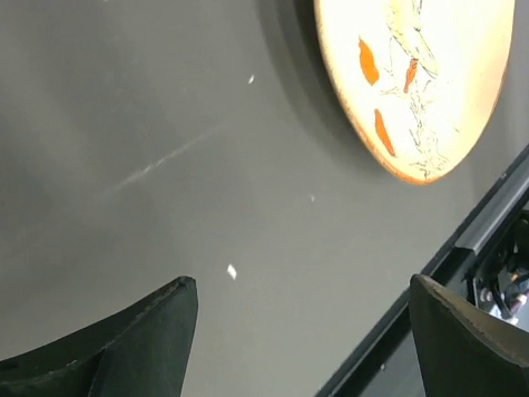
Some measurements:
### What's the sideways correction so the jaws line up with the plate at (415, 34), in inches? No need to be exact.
Right 3 in

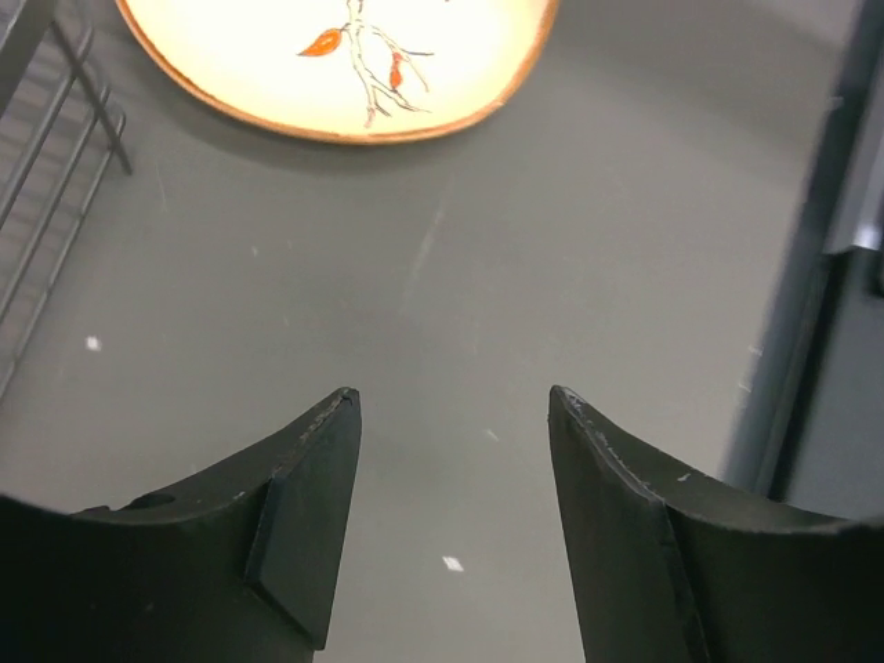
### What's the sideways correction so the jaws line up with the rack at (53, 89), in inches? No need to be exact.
Left 7 in

